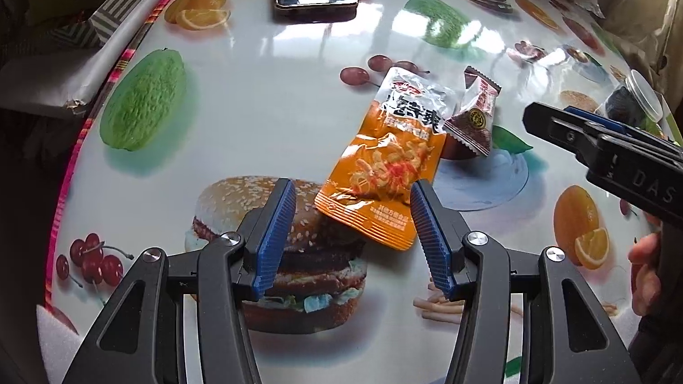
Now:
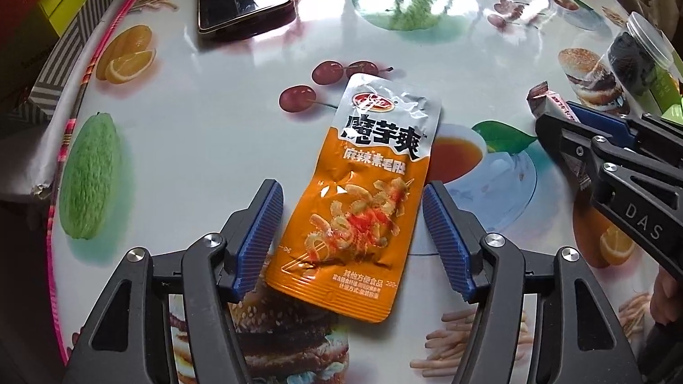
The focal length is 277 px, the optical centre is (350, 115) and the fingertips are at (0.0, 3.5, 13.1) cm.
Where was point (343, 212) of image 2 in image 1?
[382, 159]
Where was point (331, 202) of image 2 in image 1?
[373, 151]
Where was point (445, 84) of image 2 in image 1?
[465, 91]
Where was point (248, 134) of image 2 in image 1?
[311, 93]
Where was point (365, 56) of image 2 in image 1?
[409, 58]
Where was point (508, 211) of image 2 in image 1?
[503, 193]
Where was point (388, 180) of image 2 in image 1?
[417, 143]
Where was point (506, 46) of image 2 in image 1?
[518, 78]
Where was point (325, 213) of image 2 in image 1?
[368, 159]
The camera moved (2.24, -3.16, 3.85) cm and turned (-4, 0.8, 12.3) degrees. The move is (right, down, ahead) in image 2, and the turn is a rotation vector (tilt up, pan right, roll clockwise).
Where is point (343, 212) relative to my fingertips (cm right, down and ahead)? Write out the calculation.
In image 1: (382, 159)
Lens distortion: small
Corrected for the turn = (382, 159) rotated by (4, -0.8, -12.3) degrees = (384, 132)
Disparity in y = 132 - 212 = -80 px
Pixels from centre = 132 - 115 = 17 px
Depth = (focal length * move down - pixels from centre * move ahead) / disparity = (277 * (-3.16) - 17 * 3.85) / (-80) = (-875.32 - 65.45) / (-80) = -940.77 / (-80) = 11.8 cm
Right of the camera ≈ -0.3 cm
Down from the camera ≈ 4.3 cm
Offset = (right, down, depth) - fingertips = (-0.3, 4.3, 11.8) - (0.0, 3.5, 13.1) = (-0.3, 0.8, -1.3) cm
If I closed now, would that point be between the fingertips? yes
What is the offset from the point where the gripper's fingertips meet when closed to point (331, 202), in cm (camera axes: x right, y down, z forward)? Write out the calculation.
In image 1: (373, 151)
Lens distortion: small
Corrected for the turn = (373, 151) rotated by (4, -0.8, -12.3) degrees = (374, 126)
Disparity in y = 126 - 202 = -76 px
Pixels from centre = 126 - 115 = 11 px
Depth = (focal length * move down - pixels from centre * move ahead) / disparity = (277 * (-3.16) - 11 * 3.85) / (-76) = (-875.32 - 42.35) / (-76) = -917.67 / (-76) = 12.1 cm
Right of the camera = (x - centre x) * depth / focal length = (331 - 350) * 12.1 / 277 = -0.8 cm
Down from the camera = (y - centre y) * depth / focal length = (202 - 115) * 12.1 / 277 = 3.8 cm
Offset = (right, down, depth) - fingertips = (-0.8, 3.8, 12.1) - (0.0, 3.5, 13.1) = (-0.8, 0.3, -1.0) cm
If I closed now, would that point be between the fingertips? yes
